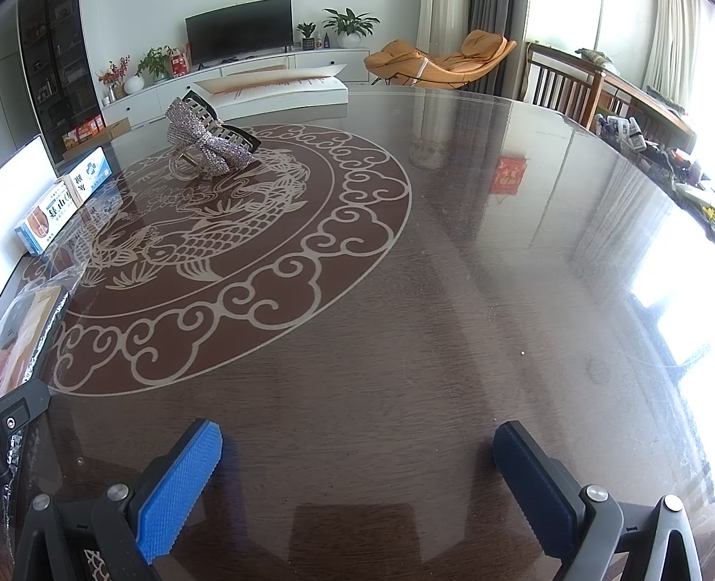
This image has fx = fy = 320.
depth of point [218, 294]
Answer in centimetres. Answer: 16.3
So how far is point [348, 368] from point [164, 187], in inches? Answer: 9.9
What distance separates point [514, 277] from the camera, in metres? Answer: 0.174
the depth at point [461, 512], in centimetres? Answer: 9.3
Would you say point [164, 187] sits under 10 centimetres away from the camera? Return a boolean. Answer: false
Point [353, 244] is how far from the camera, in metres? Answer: 0.189
